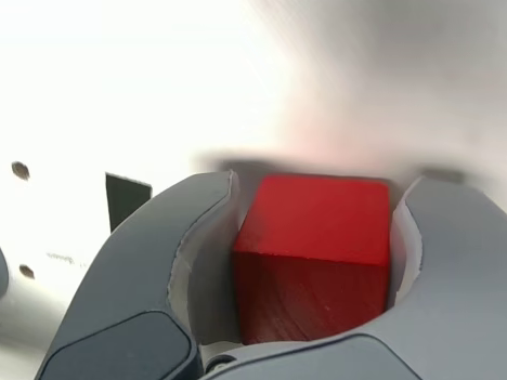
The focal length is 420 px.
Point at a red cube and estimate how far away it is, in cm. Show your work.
Pixel: (311, 247)
Endpoints: (232, 259), (388, 259)
Apparent size = 388 - 232 = 156 px
Physical size ≈ 3.9 cm
Distance from the camera = focal length × physical size / apparent size = 420 × 3.9 / 156 = 10.5 cm
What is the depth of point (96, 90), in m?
0.145
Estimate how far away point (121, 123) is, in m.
0.150
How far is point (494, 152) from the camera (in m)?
0.121
